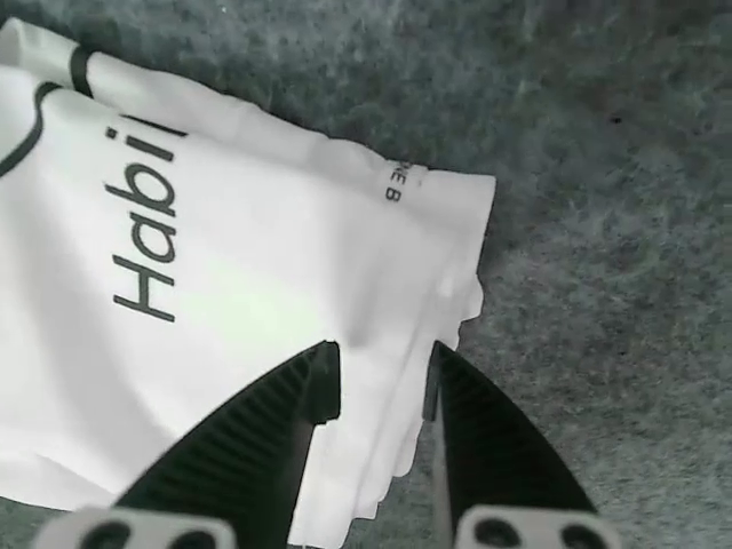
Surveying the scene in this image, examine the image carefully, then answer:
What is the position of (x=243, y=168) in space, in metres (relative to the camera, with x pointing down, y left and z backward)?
(-0.026, 0.032, -0.125)

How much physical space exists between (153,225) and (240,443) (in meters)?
0.067

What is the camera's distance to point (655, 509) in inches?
8.79

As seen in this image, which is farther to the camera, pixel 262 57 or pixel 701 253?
pixel 701 253

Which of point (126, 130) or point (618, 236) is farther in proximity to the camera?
point (618, 236)

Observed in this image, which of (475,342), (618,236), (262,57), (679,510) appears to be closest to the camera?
(262,57)

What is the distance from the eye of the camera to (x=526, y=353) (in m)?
0.176

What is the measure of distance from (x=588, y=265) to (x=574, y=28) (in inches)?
2.65

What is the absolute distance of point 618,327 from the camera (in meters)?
0.168

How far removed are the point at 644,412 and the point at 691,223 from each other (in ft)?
0.258

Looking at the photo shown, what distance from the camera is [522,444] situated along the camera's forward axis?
9.4cm

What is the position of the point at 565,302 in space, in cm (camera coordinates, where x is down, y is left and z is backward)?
(0.9, -6.0, -16.3)

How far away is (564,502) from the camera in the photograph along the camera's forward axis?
8.1 centimetres

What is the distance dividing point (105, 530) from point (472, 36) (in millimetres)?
120

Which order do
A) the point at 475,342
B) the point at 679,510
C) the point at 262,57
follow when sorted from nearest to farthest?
the point at 262,57, the point at 475,342, the point at 679,510

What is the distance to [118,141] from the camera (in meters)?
0.127

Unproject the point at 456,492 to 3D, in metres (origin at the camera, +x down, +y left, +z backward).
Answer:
(0.035, -0.013, -0.083)

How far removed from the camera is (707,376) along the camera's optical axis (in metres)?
0.179

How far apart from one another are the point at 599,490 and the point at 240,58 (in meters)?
0.211

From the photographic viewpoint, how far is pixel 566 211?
0.477ft

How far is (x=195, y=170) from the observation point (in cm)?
12.8
